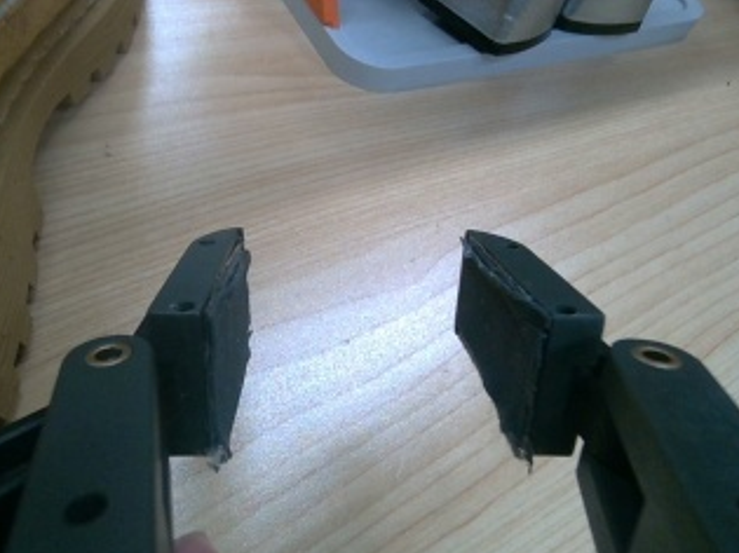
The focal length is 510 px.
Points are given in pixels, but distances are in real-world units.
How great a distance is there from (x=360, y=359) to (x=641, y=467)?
0.096m

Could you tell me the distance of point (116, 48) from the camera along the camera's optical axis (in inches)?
7.27

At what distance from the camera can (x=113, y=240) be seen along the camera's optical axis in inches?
5.93

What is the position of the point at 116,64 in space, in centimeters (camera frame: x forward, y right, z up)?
(19.0, -9.9, 8.3)

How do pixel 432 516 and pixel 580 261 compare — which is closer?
pixel 432 516

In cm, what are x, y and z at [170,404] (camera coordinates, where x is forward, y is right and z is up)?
(7.8, -3.2, -2.0)

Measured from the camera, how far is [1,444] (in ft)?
0.201

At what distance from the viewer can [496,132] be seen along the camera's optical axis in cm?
22.5

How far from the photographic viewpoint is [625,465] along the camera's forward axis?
72mm

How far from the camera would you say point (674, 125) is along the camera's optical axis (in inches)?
10.33

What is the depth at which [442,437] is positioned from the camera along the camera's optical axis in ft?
0.482

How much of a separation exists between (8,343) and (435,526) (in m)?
0.116

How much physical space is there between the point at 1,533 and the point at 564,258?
0.185m

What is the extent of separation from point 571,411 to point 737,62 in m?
0.327

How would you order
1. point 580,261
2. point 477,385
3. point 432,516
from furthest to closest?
point 580,261
point 477,385
point 432,516

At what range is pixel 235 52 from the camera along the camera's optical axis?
8.26 inches

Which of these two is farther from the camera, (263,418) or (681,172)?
(681,172)

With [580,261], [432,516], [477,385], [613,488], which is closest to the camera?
[613,488]

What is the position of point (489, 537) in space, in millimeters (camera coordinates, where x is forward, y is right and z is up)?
(136, 31, -69)

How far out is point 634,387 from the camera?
6.9cm

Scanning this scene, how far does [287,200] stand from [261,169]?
1.6cm

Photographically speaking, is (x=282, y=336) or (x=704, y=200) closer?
(x=282, y=336)

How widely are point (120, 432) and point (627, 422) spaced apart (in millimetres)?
63
